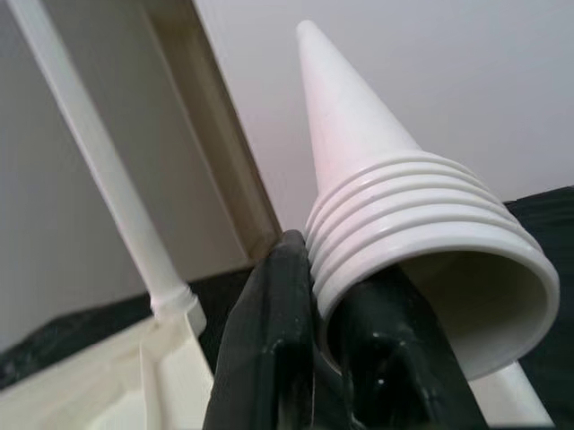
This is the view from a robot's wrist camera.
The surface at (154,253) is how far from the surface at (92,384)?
14.9 centimetres
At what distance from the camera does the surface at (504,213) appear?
6.7 centimetres
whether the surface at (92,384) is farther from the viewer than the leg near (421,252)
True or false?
true
